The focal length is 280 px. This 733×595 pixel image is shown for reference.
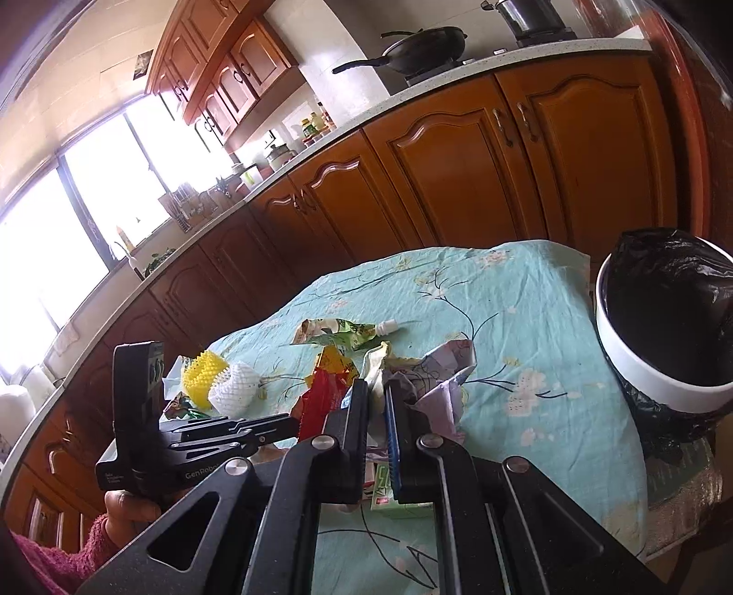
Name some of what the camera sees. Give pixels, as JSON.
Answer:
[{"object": "yellow foam net", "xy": [201, 368]}, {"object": "black liner", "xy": [664, 330]}]

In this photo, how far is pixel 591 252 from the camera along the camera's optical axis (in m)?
0.66

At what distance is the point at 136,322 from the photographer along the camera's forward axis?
3.295 ft

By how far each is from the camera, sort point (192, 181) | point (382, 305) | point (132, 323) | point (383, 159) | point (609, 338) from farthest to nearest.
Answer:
point (192, 181) → point (132, 323) → point (383, 159) → point (382, 305) → point (609, 338)

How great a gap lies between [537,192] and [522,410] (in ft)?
2.32

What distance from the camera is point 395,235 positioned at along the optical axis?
1053 millimetres

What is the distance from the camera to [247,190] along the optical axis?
1.56 m

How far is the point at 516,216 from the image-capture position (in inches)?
28.87

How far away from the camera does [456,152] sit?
0.69 m

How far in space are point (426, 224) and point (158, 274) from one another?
1.25 m

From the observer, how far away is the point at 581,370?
0.18 metres

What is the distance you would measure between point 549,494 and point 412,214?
97.8 centimetres

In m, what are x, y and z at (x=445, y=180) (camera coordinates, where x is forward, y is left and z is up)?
(0.778, -0.226, 0.413)

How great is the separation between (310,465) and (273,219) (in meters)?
1.50

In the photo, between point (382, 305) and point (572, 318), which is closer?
point (572, 318)

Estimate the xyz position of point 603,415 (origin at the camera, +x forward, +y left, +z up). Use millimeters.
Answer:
(144, -167, -73)

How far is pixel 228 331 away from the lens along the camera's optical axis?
136.8cm
